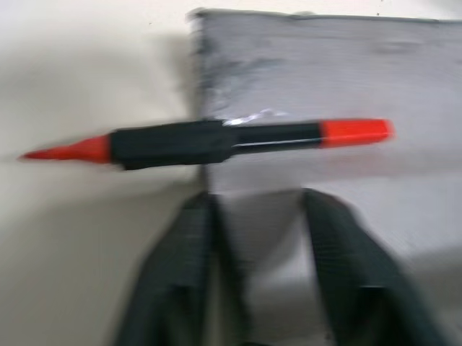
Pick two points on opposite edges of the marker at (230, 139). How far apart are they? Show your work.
Actual span: about 14.2 cm
Opposite edges: (24, 159), (390, 124)
Apparent span = sqrt((390 - 24)^2 + (159 - 124)^2) = 368 px
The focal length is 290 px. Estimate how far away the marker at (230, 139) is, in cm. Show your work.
Depth = focal length * actual span / apparent span = 290 * 14.2 / 368 = 11.2 cm
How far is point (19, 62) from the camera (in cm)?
11.9
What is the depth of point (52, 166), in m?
0.105
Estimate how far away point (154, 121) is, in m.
0.113
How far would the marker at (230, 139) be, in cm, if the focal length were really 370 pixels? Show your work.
Depth = focal length * actual span / apparent span = 370 * 14.2 / 368 = 14.3 cm
